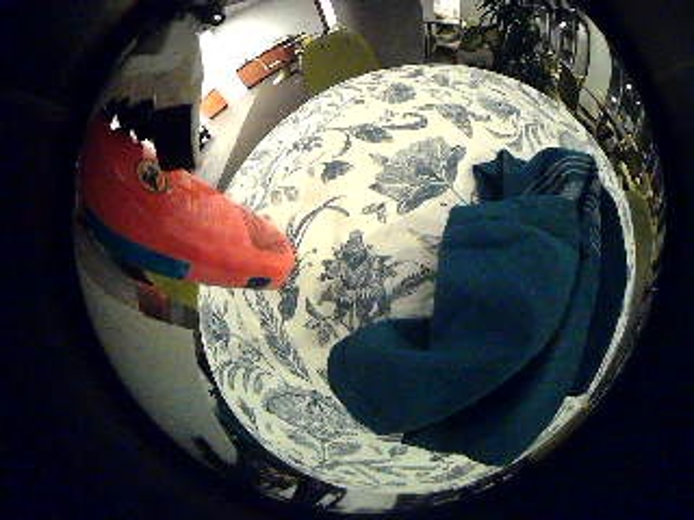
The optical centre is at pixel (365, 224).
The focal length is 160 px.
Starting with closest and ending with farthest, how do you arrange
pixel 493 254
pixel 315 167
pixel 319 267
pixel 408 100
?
pixel 493 254, pixel 319 267, pixel 315 167, pixel 408 100

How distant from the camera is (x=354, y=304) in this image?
0.132m

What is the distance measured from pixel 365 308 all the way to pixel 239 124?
11.537ft

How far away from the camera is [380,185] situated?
0.173m

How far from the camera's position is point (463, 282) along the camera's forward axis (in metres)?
0.073

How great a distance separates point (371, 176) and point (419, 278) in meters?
0.116

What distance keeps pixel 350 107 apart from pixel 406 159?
0.156 m

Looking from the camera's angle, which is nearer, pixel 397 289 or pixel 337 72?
pixel 397 289

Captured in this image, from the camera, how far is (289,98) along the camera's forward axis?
2059 millimetres

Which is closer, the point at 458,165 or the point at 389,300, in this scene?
the point at 389,300

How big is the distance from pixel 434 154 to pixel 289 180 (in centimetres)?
18.6

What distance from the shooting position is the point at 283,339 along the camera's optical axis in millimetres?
127

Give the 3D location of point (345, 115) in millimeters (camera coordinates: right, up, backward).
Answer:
(-39, 163, -235)

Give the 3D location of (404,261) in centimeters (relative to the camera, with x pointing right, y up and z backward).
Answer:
(3.0, -3.8, -14.0)

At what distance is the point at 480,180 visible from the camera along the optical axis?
15.1 cm

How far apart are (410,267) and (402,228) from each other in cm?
3.7

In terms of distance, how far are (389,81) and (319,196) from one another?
287mm

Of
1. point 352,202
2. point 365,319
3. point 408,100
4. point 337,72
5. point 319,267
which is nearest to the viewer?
point 365,319

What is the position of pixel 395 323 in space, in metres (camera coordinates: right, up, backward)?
(0.016, -0.066, -0.089)

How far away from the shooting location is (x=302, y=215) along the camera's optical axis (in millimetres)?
176

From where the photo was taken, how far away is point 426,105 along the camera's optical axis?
219 millimetres

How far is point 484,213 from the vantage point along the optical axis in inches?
3.47

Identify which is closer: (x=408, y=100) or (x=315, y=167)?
(x=315, y=167)
